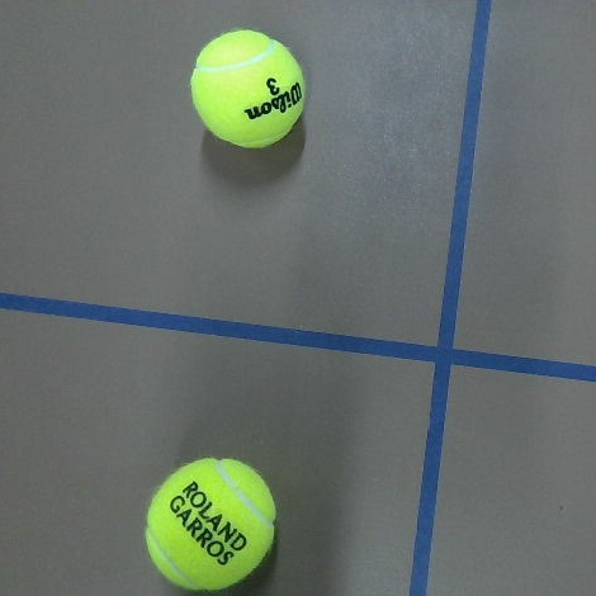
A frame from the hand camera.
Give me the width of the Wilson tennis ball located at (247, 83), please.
Best guess: 0.066 m.

